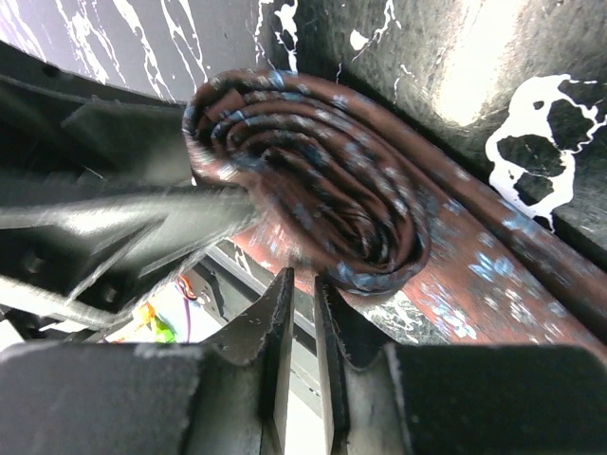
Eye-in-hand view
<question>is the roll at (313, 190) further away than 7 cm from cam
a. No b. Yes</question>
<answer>b.</answer>
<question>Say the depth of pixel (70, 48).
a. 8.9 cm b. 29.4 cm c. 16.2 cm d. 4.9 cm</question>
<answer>b.</answer>
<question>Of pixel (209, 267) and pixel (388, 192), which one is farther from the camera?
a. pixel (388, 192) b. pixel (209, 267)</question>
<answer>b.</answer>
